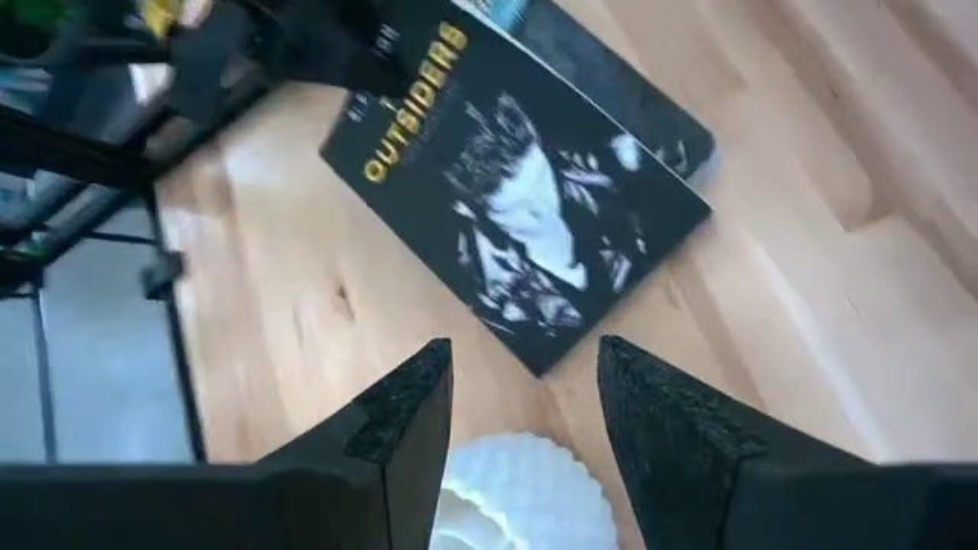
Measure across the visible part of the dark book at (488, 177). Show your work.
Actual span ≈ 13.9 cm
Opposite edges: (415, 251), (576, 90)
Span in pixels = sqrt((576 - 415)^2 + (251 - 90)^2) = 228 px
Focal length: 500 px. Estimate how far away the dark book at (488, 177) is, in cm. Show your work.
Distance from the camera = focal length * actual span / span in pixels = 500 * 13.9 / 228 = 30.5 cm
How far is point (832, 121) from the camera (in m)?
0.26
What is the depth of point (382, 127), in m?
0.31
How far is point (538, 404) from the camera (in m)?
0.31
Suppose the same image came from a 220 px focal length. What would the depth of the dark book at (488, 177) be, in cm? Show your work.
Distance from the camera = focal length * actual span / span in pixels = 220 * 13.9 / 228 = 13.4 cm
